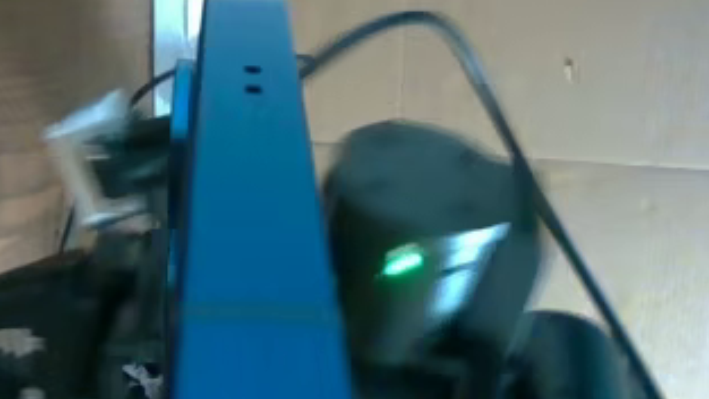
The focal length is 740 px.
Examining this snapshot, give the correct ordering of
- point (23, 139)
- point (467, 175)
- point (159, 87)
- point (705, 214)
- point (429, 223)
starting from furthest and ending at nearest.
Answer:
point (705, 214) → point (159, 87) → point (23, 139) → point (467, 175) → point (429, 223)

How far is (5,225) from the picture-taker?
36.3 centimetres

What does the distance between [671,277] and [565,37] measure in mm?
317

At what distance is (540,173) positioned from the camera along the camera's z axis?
0.958 metres

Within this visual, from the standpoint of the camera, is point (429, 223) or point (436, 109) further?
point (436, 109)

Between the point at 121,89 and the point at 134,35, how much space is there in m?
0.044

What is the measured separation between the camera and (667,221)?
95.4 cm

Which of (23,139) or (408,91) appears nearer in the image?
(23,139)

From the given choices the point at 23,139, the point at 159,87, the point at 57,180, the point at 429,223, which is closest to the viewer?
the point at 429,223

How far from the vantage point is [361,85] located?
966 millimetres

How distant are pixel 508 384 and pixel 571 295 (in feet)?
2.333

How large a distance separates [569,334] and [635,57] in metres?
0.691

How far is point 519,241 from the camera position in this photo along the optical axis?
0.230 m

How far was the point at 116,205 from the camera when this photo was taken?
0.235 m

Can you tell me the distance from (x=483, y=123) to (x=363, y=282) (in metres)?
0.751

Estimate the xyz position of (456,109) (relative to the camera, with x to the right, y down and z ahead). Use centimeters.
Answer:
(12.1, -11.3, 95.3)

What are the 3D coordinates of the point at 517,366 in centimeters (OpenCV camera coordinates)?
(5.5, 5.8, 27.9)

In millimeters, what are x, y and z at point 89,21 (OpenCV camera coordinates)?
(-166, -112, 437)

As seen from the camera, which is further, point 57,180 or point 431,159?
point 57,180

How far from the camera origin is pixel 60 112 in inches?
16.18

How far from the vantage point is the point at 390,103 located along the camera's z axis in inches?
38.03

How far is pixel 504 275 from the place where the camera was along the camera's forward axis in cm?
23.5

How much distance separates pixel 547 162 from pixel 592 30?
16.2 cm
